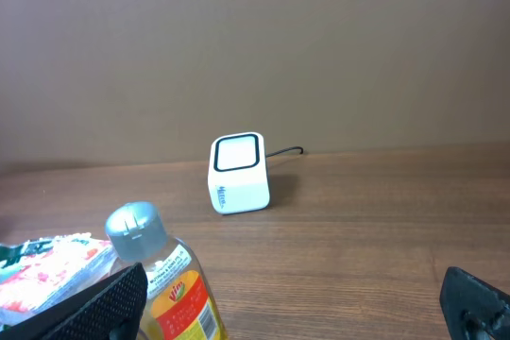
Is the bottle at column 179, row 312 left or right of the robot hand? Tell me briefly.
My answer: left.
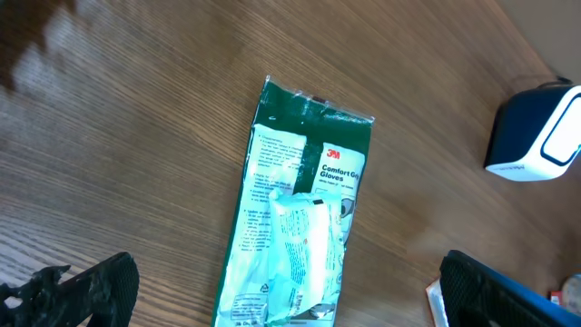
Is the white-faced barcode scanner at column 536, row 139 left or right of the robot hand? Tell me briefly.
My answer: right.
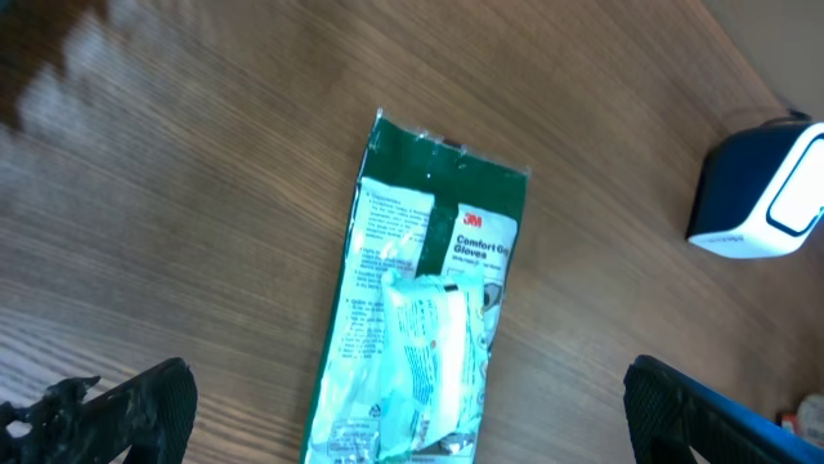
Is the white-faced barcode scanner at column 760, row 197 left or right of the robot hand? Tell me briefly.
My answer: right.
